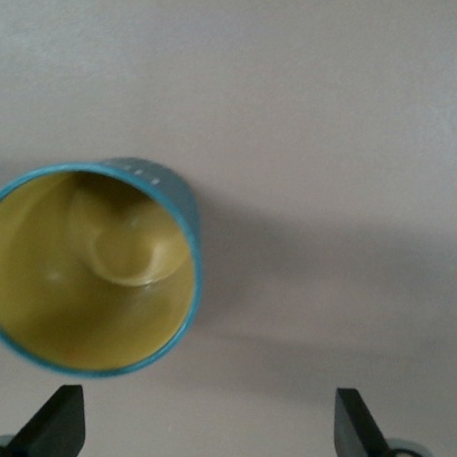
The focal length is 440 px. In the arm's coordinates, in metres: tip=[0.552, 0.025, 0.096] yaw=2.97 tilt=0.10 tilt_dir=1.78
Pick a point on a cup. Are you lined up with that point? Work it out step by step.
Cup: at (78, 263)
Spot straight below the gripper: (216, 305)
Gap right in the picture ≈ -0.076 m
Gap up in the picture ≈ 0.030 m
Picture right, in the arm's axes = (cos(yaw), sin(yaw)) = (cos(2.97), sin(2.97)) = (-0.985, 0.171)
Picture up, in the arm's axes = (-sin(yaw), cos(yaw)) = (-0.171, -0.985)
Move = gap right × picture right + gap up × picture up = -0.076 × (-0.985, 0.171) + 0.030 × (-0.171, -0.985) = (0.070, -0.043) m
Target = tip + move = (0.552, 0.025) + (0.070, -0.043) = (0.622, -0.018) m
Distance to move = √(0.070² + (-0.043)²) = 0.082 m
Lined up (within 0.02 m)? 0.082 ≥ 0.02, so no
